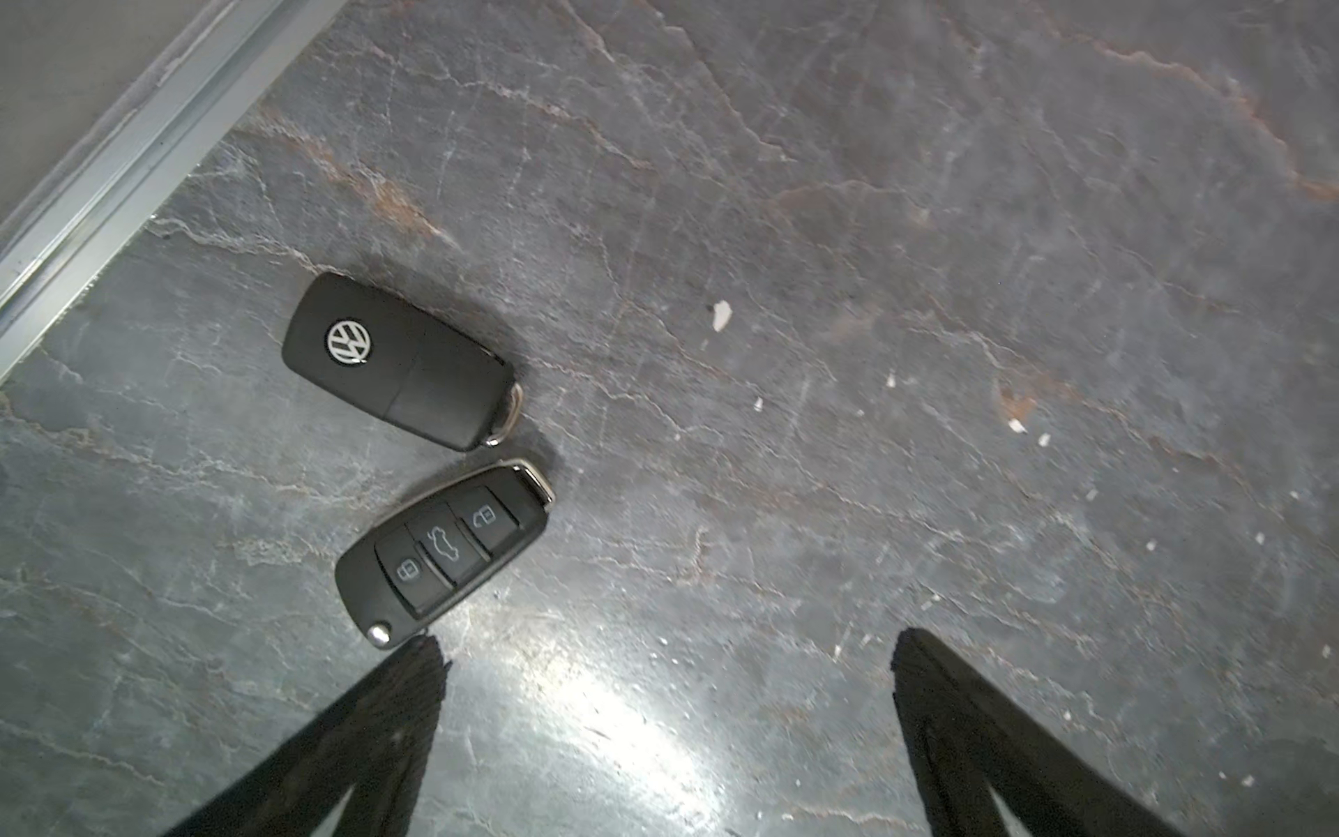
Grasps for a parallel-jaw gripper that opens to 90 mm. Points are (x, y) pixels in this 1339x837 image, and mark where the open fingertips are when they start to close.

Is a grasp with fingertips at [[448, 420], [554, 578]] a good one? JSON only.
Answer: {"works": false, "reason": "blocked"}

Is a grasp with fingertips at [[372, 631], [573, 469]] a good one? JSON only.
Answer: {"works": true}

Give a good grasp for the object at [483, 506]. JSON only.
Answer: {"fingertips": [[394, 455], [502, 616]]}

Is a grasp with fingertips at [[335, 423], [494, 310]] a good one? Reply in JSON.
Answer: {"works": true}

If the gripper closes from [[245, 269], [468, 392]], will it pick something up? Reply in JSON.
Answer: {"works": false, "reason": "finger_hits_object"}

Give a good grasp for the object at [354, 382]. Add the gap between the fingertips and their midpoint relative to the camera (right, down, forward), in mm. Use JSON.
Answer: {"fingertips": [[378, 447], [462, 289]], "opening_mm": 57, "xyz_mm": [-82, -10, 156]}

